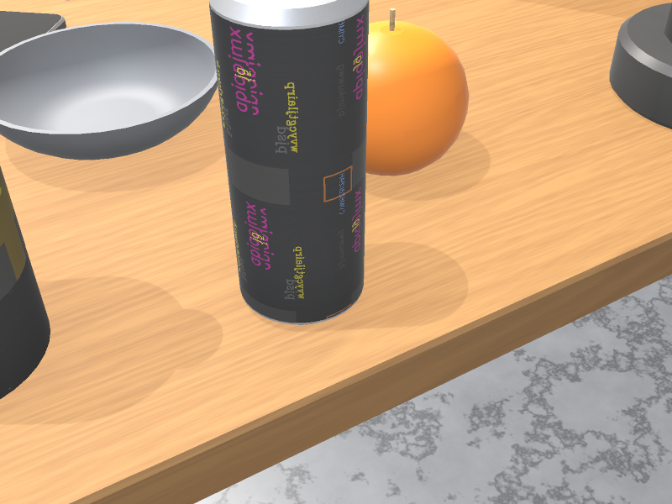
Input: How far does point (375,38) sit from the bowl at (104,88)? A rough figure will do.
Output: 19 cm
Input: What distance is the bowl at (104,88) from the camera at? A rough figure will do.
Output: 48 cm
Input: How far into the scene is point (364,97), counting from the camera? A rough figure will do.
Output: 28 cm
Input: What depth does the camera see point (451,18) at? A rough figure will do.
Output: 57 cm
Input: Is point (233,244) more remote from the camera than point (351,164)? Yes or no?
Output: yes
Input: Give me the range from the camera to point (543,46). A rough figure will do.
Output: 54 cm
